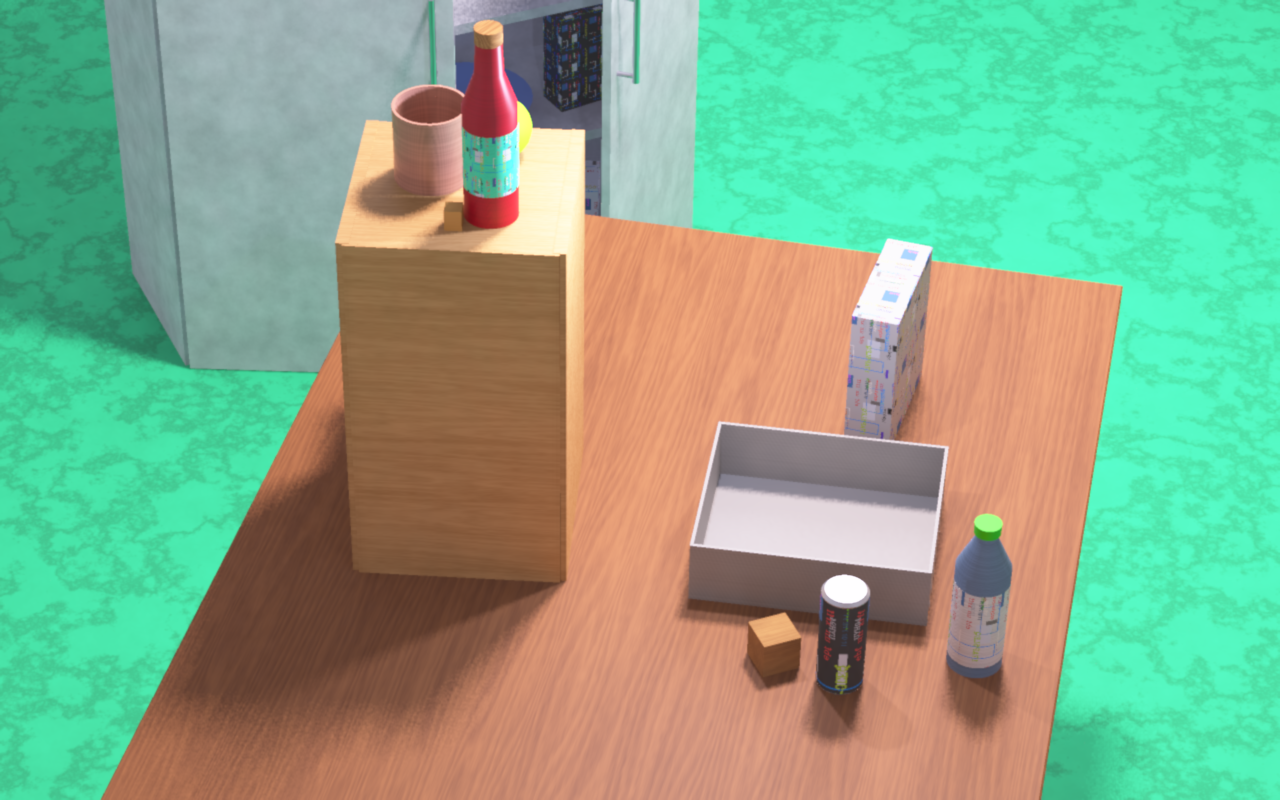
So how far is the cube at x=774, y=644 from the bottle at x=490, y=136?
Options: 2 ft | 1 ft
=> 2 ft
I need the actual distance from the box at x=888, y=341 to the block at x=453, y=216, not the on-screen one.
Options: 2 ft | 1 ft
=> 2 ft
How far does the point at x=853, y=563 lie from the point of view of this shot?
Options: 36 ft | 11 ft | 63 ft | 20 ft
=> 11 ft
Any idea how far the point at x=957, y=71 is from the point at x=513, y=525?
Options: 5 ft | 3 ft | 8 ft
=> 8 ft
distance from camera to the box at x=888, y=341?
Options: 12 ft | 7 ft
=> 12 ft
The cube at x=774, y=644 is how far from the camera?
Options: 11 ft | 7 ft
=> 11 ft
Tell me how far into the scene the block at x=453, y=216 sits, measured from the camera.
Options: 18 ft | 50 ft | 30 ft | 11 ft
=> 11 ft
